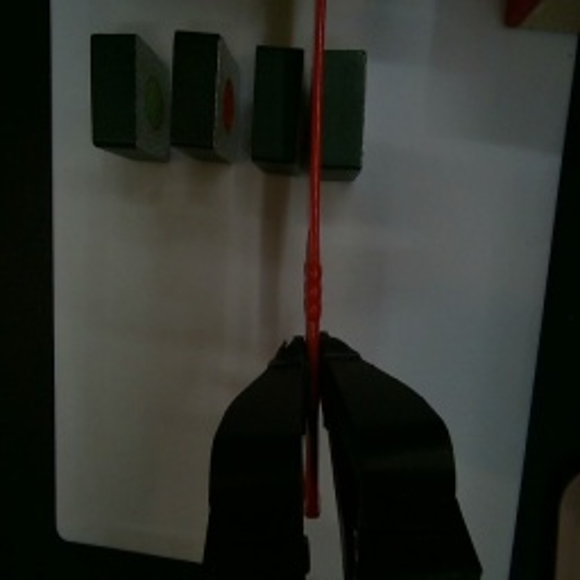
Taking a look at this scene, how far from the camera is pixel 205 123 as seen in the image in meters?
0.153

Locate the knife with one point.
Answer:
[316, 207]

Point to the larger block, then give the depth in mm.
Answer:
(343, 114), 150 mm

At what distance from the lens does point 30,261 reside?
20.6 centimetres

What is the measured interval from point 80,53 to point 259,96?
0.116m

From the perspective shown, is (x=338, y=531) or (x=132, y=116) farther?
(x=338, y=531)

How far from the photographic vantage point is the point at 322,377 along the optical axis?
0.371ft

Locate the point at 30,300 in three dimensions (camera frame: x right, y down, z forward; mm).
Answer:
(-155, 4, 208)

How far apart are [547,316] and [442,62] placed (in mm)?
115

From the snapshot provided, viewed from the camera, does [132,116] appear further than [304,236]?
No

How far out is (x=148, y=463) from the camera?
0.693ft

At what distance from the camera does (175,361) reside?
0.205 m

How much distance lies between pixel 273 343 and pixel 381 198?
8.5 centimetres

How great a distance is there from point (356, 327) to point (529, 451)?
0.358 ft

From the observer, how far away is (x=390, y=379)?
9.0 centimetres

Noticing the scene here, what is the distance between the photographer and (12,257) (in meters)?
0.206

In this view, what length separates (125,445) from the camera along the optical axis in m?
0.211

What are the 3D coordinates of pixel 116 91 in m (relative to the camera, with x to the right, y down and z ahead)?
(-0.078, -0.067, 0.157)

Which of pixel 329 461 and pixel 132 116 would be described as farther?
pixel 329 461
